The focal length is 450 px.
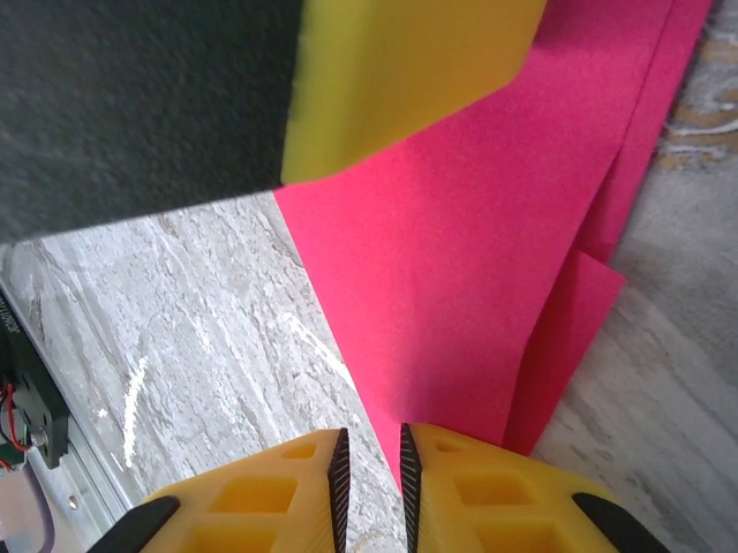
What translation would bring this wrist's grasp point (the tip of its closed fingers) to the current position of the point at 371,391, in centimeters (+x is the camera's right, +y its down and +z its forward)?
(-0.1, -0.8, 1.3)

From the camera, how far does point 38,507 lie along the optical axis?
369 mm

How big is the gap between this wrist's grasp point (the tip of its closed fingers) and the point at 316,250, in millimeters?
47

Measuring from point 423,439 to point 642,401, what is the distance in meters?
0.036

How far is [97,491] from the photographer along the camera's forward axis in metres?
0.284

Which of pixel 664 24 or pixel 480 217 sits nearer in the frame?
pixel 664 24

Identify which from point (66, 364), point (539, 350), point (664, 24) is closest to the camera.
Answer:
point (664, 24)

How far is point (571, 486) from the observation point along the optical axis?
0.212 ft

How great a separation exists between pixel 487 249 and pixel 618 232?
0.021 metres

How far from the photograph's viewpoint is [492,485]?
7.1cm

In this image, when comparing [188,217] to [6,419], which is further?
[6,419]

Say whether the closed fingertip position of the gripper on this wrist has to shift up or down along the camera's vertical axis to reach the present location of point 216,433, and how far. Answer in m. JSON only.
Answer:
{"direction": "down", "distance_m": 0.022}

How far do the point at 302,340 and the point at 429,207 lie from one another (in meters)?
0.054

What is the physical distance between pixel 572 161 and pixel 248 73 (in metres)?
0.053

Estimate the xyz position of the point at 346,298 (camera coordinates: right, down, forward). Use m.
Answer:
(-0.006, 0.005, 0.105)

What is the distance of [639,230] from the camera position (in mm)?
65

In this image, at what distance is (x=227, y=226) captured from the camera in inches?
5.18

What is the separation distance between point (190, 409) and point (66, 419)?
183 mm

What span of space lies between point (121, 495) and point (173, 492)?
23.9 cm

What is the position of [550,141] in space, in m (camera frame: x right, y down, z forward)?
(0.028, -0.021, 0.070)

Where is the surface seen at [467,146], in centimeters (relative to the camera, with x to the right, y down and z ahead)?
(1.7, -2.3, 7.9)

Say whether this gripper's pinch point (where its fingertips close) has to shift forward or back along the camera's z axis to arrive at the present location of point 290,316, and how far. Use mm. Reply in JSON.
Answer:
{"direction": "forward", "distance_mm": 28}

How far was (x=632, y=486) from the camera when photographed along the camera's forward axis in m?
0.073

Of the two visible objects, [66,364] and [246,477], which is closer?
[246,477]

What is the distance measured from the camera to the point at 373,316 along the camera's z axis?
10.1cm

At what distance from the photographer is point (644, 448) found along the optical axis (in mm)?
71

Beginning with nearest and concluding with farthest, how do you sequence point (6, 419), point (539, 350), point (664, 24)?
point (664, 24)
point (539, 350)
point (6, 419)
